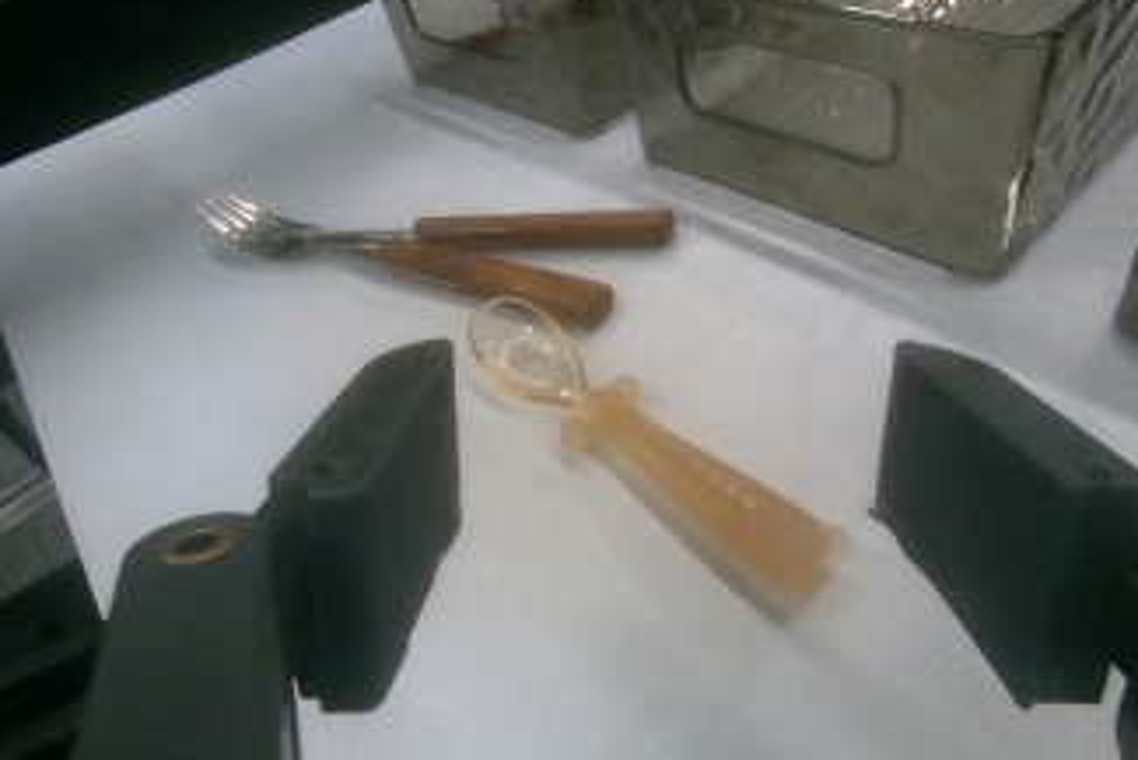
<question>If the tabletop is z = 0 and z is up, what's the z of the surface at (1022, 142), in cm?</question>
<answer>Approximately 4.8 cm</answer>
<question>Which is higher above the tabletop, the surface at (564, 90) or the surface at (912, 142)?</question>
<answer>The surface at (912, 142)</answer>
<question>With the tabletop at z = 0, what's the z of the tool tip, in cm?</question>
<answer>Approximately 8.4 cm</answer>
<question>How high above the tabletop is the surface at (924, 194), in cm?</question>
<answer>Approximately 2.7 cm</answer>
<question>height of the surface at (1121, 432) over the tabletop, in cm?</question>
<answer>Approximately 0.0 cm</answer>
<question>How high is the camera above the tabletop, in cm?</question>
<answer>Approximately 16.7 cm</answer>
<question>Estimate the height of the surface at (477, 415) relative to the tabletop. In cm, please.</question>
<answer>Approximately 0.0 cm</answer>
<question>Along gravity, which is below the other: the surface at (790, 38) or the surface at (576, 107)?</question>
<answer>The surface at (576, 107)</answer>
